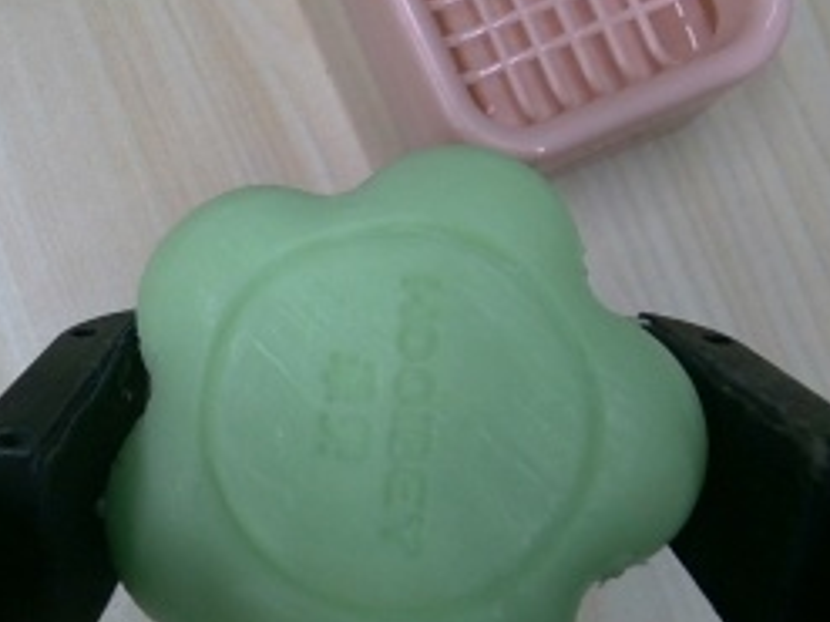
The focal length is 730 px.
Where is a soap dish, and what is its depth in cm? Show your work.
Location: (559, 18)
Edge pixels: (357, 33), (781, 33)
Apparent size = 781 - 357 = 424 px
True size ≈ 9.4 cm
Depth = focal length * true size / apparent size = 730 * 9.4 / 424 = 16.2 cm
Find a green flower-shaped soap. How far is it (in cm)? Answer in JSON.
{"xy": [411, 458], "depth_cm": 6.9}
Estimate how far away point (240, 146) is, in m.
0.187
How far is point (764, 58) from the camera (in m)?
0.158
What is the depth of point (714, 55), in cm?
15.9
